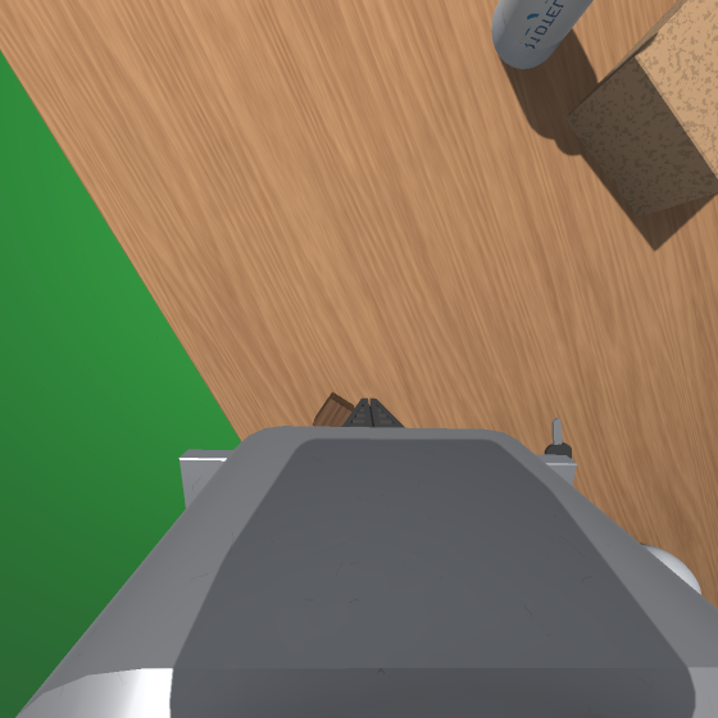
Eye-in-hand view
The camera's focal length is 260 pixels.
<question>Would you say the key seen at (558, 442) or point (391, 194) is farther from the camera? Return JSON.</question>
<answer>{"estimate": "key seen at (558, 442)"}</answer>
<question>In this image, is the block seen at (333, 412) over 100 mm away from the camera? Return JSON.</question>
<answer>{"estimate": true}</answer>
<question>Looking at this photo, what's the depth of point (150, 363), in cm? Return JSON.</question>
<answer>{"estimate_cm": 117.4}</answer>
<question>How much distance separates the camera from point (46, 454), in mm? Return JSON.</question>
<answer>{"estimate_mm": 1243}</answer>
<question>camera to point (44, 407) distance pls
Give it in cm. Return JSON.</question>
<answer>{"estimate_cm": 120.0}</answer>
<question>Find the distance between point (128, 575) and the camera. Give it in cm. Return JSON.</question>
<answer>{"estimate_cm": 137.8}</answer>
